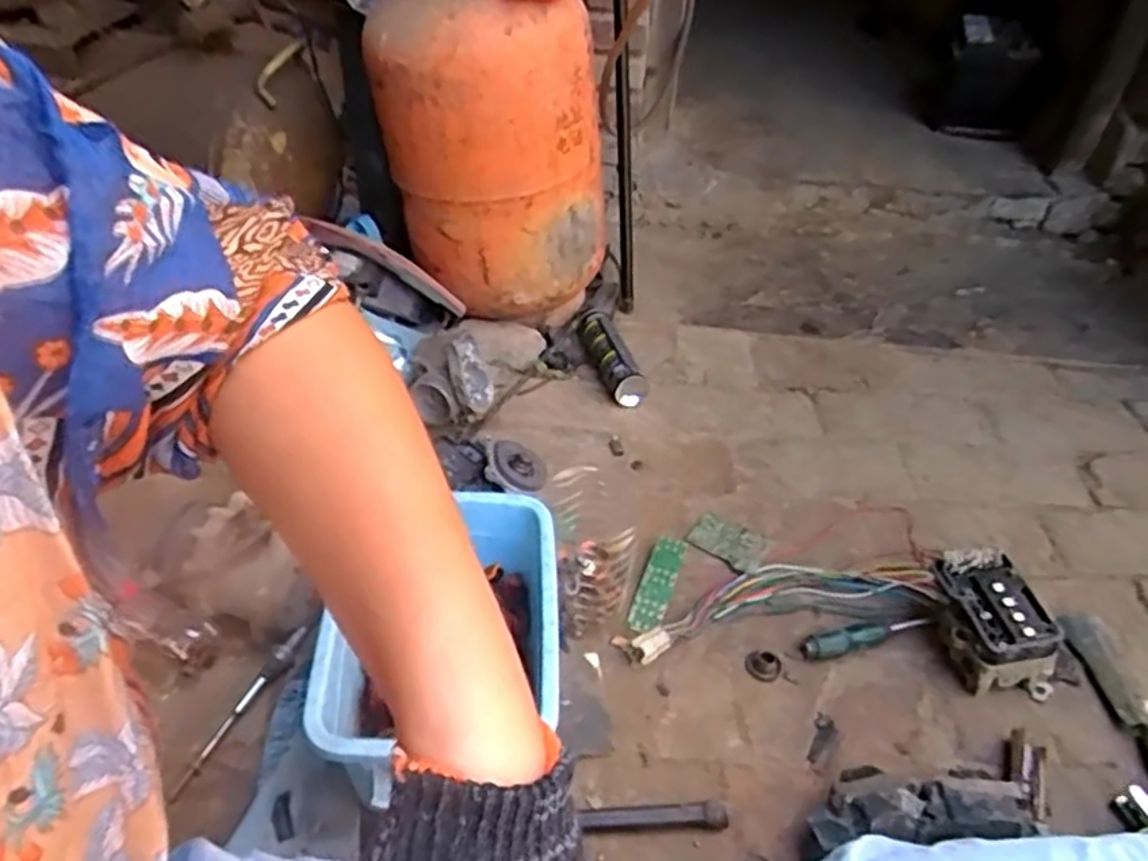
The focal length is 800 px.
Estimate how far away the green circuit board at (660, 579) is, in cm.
91.1
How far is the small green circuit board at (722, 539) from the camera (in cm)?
96.7
